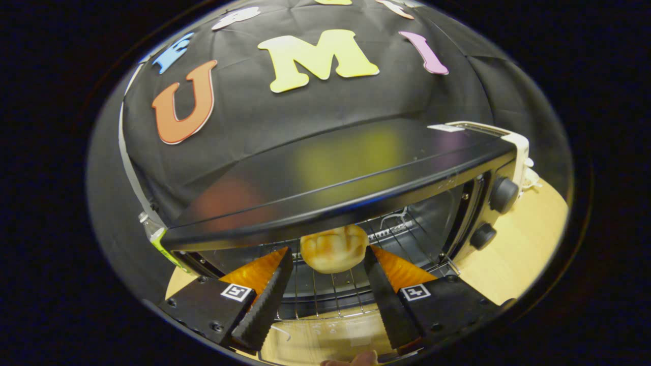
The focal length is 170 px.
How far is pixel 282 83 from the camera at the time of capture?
0.363 m

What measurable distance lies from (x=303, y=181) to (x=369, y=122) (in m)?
0.415

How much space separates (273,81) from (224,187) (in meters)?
0.421

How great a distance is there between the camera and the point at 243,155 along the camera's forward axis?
413mm

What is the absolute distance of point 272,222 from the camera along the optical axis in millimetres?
71

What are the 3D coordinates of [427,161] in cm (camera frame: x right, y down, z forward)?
(5.9, -2.0, 8.6)

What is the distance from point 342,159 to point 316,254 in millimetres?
95

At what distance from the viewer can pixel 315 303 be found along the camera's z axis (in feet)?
0.511

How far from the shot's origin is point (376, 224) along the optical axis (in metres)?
0.246

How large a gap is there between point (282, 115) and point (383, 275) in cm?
45.6

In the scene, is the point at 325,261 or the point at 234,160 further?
the point at 234,160

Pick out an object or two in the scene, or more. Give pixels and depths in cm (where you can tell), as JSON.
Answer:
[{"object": "toaster oven", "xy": [330, 178], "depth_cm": 9.7}, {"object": "golden bread roll", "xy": [333, 249], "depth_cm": 13.5}, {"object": "wooden table", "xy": [529, 239]}, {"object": "wire rack", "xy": [325, 293]}]

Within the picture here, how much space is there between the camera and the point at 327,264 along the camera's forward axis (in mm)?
133

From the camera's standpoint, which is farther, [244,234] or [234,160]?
[234,160]

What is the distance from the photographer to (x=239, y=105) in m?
0.363

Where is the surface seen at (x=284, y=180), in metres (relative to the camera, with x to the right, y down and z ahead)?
(-0.032, -0.007, 0.113)

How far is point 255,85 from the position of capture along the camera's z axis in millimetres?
350

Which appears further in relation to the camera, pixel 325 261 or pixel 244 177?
pixel 244 177
